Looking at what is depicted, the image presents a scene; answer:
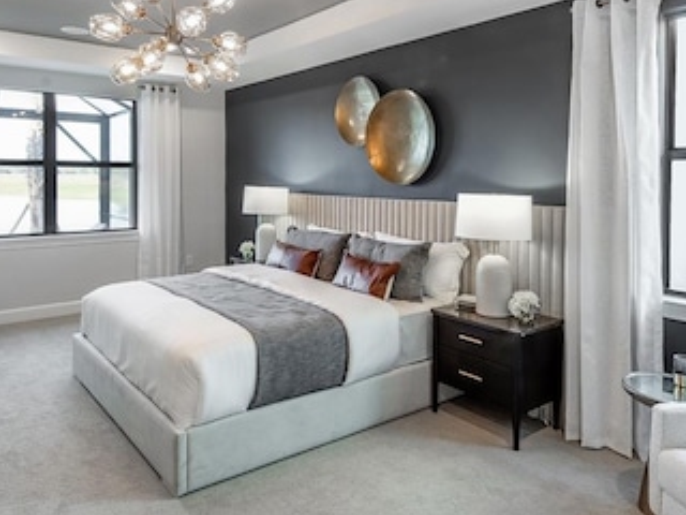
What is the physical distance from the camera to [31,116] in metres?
5.77

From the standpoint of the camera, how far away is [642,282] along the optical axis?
307cm

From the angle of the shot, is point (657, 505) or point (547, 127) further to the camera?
point (547, 127)

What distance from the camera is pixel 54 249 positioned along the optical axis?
5946 millimetres

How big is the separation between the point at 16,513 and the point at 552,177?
3289mm

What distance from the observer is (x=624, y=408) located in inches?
127

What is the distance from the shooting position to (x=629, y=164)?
3040mm

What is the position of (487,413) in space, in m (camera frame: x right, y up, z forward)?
(0.90, -0.95, 3.78)

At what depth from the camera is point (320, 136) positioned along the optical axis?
18.0 feet

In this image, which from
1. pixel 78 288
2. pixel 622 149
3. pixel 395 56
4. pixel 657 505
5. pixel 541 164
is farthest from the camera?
pixel 78 288

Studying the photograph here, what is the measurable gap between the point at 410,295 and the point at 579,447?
130 centimetres

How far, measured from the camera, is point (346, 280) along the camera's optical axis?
4088 mm

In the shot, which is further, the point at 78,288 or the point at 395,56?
the point at 78,288

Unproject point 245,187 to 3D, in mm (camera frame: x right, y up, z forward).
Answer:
(-1075, 787, 6371)

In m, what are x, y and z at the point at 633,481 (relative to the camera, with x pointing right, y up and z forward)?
(1.41, -1.08, 3.00)

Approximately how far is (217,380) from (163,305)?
0.92m

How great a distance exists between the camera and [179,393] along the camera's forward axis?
9.21 ft

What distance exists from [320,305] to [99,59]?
3.61m

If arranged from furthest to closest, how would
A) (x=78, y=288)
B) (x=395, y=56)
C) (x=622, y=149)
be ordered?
(x=78, y=288)
(x=395, y=56)
(x=622, y=149)

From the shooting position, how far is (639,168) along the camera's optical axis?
3.02 meters

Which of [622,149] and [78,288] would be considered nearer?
[622,149]

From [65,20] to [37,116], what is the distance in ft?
5.13

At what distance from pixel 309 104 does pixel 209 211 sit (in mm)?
2053
